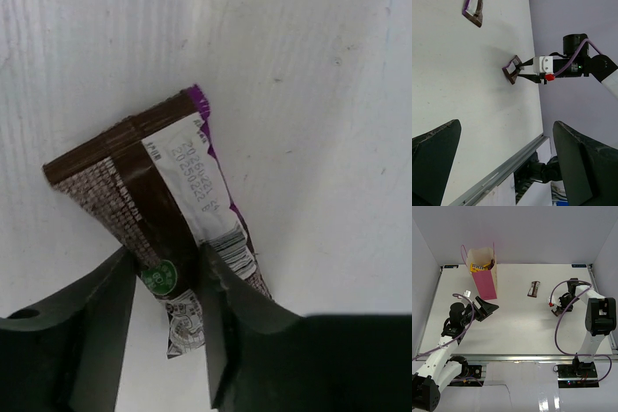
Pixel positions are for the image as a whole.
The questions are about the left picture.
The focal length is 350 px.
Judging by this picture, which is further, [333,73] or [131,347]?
[131,347]

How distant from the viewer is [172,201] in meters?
0.118

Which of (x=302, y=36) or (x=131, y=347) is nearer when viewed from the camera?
(x=302, y=36)

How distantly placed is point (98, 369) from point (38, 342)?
0.037 meters

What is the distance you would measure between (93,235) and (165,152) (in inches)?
2.34

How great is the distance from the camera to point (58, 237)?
146mm

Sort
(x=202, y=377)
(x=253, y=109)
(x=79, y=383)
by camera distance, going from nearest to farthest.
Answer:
1. (x=79, y=383)
2. (x=253, y=109)
3. (x=202, y=377)

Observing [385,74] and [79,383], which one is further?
[385,74]

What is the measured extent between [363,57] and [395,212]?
7.9 centimetres

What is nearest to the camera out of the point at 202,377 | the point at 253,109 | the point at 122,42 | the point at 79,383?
the point at 79,383

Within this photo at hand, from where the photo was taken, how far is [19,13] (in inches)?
4.09

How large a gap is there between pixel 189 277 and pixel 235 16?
9.4 centimetres

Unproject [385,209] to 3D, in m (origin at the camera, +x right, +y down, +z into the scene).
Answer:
(0.086, 0.002, 0.171)

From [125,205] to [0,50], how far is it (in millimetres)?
65

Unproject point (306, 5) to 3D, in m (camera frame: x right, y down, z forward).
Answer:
(0.034, -0.068, 0.119)

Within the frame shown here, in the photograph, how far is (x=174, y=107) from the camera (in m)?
0.113

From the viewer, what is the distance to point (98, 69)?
11.6 centimetres

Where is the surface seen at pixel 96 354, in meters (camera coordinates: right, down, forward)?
(-0.025, 0.033, 0.075)

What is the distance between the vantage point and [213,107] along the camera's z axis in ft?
0.429

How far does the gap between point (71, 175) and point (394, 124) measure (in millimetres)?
130

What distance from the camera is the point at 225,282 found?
0.097 meters

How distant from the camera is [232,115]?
0.134m

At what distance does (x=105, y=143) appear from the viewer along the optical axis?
4.35 inches
